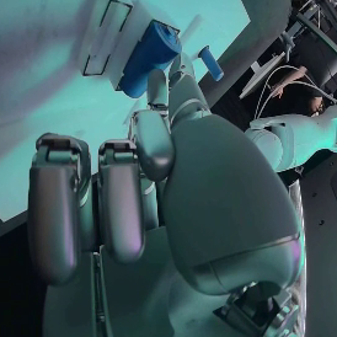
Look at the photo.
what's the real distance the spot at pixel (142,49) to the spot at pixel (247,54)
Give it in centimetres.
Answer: Roughly 46.4 centimetres
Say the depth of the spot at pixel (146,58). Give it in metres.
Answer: Roughly 0.118 metres
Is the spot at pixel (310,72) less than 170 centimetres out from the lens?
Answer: Yes
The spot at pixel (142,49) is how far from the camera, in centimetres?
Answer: Roughly 11.4 centimetres
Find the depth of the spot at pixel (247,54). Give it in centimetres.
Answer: Roughly 42.6 centimetres
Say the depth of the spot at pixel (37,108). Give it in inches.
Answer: Roughly 4.6 inches
